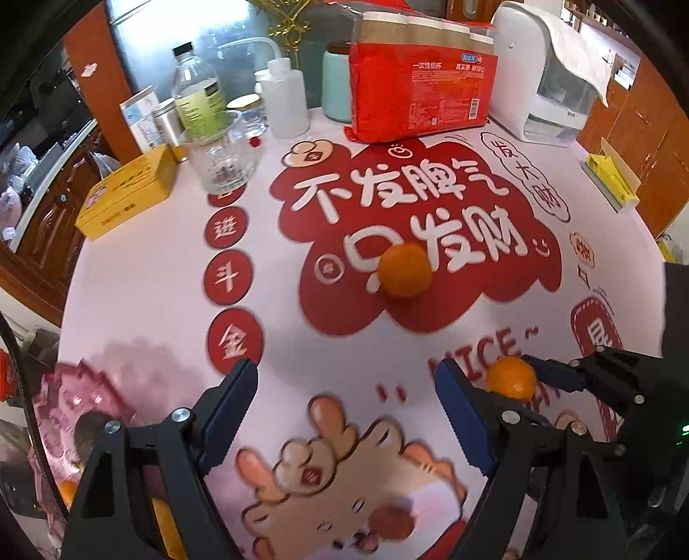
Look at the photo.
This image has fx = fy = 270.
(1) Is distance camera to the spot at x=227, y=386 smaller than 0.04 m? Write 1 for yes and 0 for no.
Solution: 0
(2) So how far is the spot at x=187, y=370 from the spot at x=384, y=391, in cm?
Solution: Best guess: 16.7 cm.
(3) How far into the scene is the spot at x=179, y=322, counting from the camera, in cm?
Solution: About 21.6 cm from the camera.
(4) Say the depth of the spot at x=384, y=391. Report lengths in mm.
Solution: Depth: 188 mm.
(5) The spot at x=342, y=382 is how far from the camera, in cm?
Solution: It's 19.2 cm away.
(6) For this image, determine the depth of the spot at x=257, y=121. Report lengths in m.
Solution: Depth: 0.334 m.
